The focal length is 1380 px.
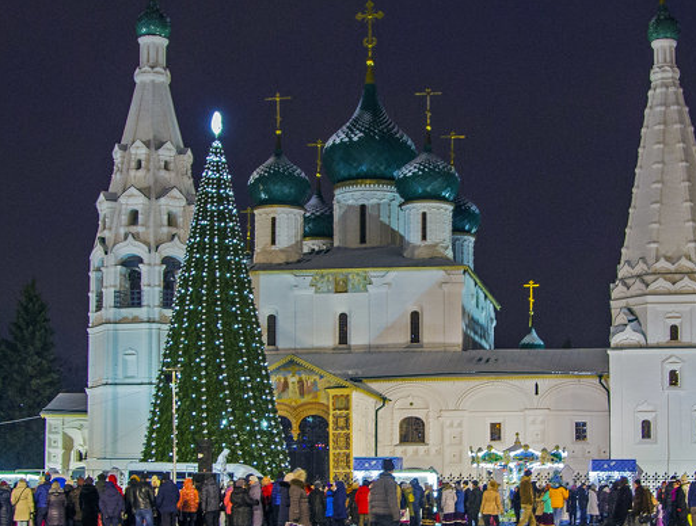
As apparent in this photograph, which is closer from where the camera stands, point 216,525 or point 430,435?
point 216,525

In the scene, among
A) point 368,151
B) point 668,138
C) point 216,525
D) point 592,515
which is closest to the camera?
point 216,525

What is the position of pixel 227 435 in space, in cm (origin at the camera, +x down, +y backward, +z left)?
(502, -3979, 350)

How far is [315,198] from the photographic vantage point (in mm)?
73872

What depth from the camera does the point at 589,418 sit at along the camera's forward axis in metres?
59.3

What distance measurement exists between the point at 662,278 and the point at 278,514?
110 feet

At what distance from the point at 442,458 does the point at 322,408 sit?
5.96m

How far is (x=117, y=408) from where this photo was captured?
61.3 meters

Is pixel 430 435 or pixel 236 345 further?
pixel 430 435

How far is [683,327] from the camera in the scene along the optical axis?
57.1 m

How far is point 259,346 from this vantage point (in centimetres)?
4169

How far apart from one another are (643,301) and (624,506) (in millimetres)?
31489

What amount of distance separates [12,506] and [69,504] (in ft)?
7.81

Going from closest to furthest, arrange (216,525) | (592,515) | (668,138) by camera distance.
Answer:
(216,525)
(592,515)
(668,138)

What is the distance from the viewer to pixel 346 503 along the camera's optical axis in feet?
105

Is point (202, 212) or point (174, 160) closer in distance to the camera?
point (202, 212)

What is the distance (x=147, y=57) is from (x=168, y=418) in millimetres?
26002

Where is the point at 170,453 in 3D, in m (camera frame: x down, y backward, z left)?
(5.54, -39.86, 5.17)

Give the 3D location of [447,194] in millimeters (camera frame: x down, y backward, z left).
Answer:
(-3209, -65369, -4675)

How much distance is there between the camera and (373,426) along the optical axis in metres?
58.9

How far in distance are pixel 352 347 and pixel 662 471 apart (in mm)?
16014

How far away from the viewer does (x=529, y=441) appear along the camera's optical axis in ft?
194

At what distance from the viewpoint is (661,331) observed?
57.2 m
